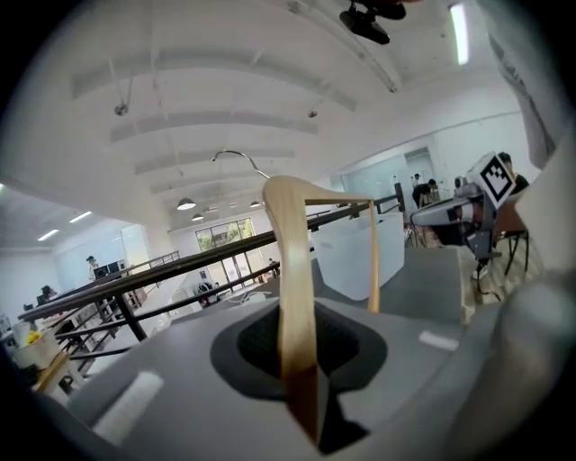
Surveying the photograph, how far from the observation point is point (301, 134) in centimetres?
401.2

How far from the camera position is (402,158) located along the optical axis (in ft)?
11.86

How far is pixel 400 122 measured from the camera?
2.18 m

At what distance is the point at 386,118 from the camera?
94.05 inches

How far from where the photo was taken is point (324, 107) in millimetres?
2850

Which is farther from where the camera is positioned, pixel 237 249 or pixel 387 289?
pixel 237 249

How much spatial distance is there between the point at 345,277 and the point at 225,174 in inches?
229.48

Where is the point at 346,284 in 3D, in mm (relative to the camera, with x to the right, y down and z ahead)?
(186, 187, 435)

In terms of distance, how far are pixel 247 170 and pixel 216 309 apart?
5.78m

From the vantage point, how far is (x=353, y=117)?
3.04 metres

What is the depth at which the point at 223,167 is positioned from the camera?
4.48 m

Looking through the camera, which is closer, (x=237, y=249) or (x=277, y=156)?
(x=237, y=249)

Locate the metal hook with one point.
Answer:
(234, 152)

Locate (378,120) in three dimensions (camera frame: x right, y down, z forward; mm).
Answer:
(2187, -2831, 2570)

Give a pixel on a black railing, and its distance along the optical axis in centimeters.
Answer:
(185,267), 61.3 centimeters

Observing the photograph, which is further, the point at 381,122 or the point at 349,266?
the point at 381,122

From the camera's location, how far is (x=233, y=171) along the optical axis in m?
4.94

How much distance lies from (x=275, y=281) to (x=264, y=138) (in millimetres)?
4439

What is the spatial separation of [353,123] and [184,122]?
433.1 centimetres
